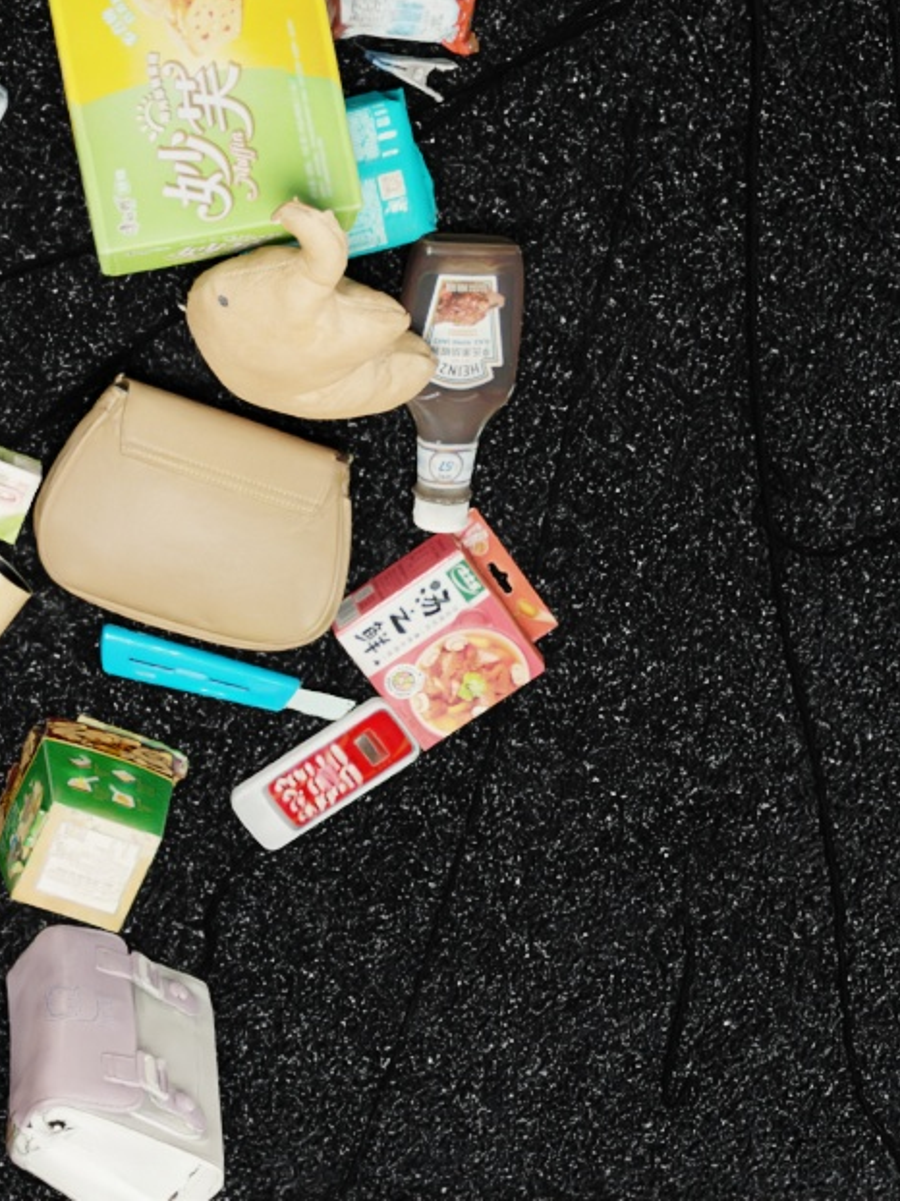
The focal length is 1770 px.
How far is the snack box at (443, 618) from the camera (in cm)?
121.8
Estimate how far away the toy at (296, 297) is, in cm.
106.0
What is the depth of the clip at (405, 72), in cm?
110.2
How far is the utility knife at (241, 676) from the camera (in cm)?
123.2
